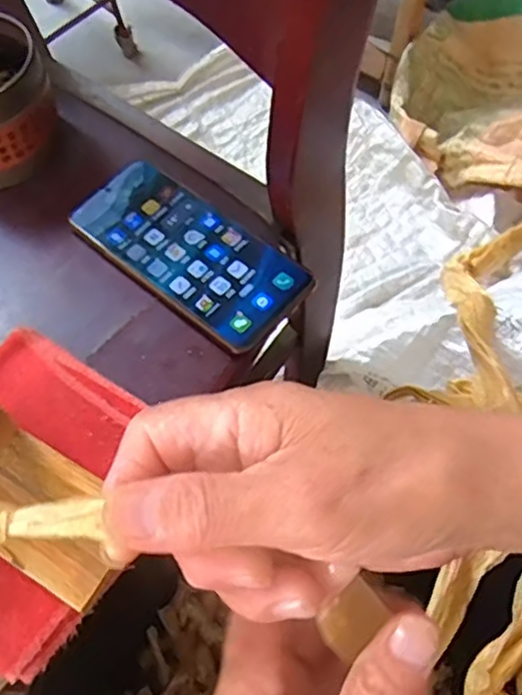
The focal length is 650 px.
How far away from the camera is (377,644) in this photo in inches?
8.65

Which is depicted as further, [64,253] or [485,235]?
[485,235]

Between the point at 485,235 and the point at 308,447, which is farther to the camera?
the point at 485,235

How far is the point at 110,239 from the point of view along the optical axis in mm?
441

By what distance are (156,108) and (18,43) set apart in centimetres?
62.1

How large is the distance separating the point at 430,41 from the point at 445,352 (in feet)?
1.875

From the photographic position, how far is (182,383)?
1.291ft

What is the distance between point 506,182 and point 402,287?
7.41 inches

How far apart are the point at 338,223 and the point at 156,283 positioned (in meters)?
0.149

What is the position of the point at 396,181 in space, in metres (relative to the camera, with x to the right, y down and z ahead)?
(0.193, -0.238, 0.956)

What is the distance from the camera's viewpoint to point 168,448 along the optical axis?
0.727 feet

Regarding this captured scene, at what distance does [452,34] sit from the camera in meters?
1.014

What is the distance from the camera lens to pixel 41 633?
0.330 meters

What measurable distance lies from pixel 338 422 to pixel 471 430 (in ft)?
0.138

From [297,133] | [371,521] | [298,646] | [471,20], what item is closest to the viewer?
[371,521]

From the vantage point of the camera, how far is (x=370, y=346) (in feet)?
2.203

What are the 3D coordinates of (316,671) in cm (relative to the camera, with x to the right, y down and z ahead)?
(2.2, 12.8, 25.8)

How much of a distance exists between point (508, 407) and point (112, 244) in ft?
1.099

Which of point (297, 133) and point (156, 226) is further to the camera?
point (156, 226)

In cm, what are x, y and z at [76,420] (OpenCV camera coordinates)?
(-10.9, 4.3, 38.1)

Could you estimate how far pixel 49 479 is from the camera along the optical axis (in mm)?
347

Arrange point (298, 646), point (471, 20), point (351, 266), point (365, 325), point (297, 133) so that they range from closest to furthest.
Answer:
point (298, 646), point (297, 133), point (365, 325), point (351, 266), point (471, 20)

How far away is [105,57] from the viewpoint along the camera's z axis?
43.72 inches
